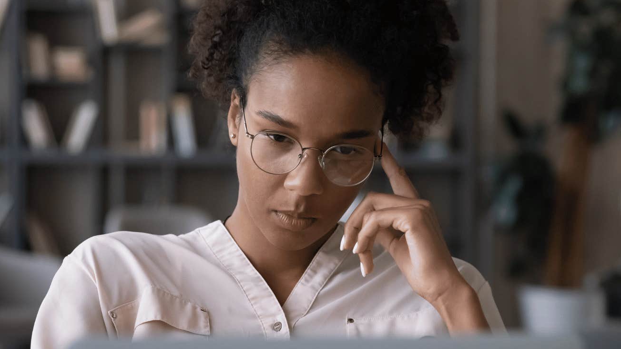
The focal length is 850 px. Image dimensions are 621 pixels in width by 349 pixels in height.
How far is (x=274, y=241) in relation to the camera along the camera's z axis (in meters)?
1.17

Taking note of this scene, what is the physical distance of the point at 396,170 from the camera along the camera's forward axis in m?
1.27

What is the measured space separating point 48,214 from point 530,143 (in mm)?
2707

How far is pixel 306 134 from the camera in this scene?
3.58 ft

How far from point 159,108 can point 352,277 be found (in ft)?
11.6

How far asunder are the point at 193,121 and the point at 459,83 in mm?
1516

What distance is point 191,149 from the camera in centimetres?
463

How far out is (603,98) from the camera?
4.34m

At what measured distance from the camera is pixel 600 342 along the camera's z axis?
3447 millimetres

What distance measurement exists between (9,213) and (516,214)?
106 inches

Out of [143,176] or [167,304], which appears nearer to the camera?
[167,304]

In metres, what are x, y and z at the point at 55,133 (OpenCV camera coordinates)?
(-1.42, -0.23, 4.78)

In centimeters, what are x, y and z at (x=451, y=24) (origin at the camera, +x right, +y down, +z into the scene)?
(22, -23, 131)

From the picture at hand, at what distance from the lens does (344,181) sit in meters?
1.12

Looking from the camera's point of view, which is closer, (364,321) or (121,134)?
(364,321)

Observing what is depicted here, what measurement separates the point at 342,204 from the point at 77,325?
0.38 meters

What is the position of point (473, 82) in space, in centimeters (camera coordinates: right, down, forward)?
(91, -51, 472)

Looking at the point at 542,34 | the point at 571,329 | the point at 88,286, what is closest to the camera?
the point at 88,286

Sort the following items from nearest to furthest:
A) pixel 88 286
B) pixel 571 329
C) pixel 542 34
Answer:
1. pixel 88 286
2. pixel 571 329
3. pixel 542 34

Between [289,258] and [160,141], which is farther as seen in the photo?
[160,141]

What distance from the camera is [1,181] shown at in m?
4.79

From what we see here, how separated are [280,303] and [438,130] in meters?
3.60

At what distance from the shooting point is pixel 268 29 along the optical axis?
45.9 inches
